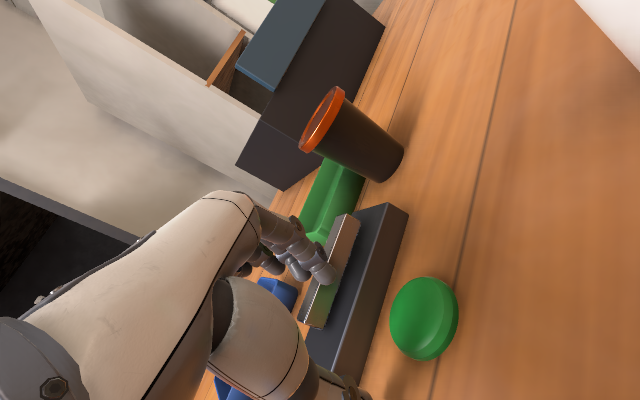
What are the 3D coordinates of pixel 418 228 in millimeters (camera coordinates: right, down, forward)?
(68, 20, 209)

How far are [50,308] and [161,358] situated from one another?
1.07 inches

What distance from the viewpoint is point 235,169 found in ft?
5.669

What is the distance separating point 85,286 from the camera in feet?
0.235

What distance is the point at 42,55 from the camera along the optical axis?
170.8 cm

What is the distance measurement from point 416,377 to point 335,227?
10.7 cm

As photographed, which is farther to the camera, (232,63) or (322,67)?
(232,63)

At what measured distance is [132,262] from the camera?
82 millimetres

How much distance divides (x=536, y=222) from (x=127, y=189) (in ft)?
6.641

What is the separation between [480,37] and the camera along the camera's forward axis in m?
0.263

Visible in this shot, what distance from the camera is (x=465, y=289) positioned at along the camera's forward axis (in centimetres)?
15.2

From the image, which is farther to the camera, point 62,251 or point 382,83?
point 62,251

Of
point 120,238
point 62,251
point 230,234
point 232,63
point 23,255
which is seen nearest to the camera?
point 230,234

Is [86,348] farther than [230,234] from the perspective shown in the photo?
No

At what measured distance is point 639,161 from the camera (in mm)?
113

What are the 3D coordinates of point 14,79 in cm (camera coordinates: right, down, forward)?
(-165.2, -65.2, 163.4)

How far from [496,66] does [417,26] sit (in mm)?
266

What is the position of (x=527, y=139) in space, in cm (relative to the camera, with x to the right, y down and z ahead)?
(11.2, -3.3, 16.4)

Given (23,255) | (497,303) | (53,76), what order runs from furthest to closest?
(53,76), (23,255), (497,303)

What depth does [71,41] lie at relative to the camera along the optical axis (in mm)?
1148

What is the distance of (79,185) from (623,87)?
2114mm

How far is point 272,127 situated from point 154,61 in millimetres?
852

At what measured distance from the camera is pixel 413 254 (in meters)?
0.200
